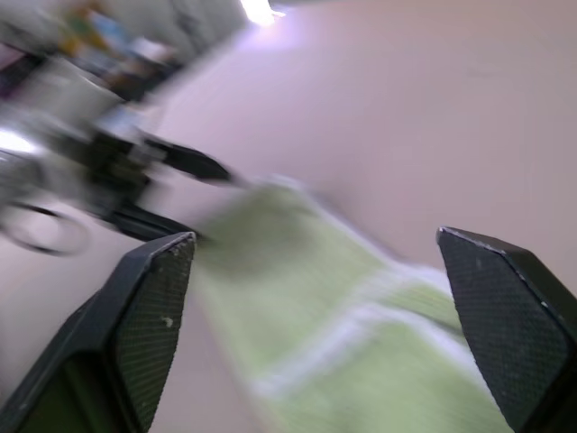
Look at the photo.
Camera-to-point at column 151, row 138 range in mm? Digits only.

270

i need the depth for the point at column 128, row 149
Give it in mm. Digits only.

249

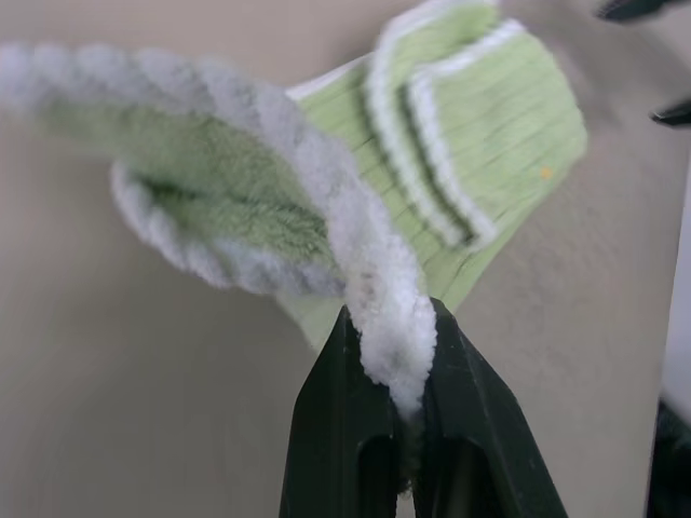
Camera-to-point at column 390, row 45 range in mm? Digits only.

182

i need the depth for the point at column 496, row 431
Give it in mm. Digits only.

60

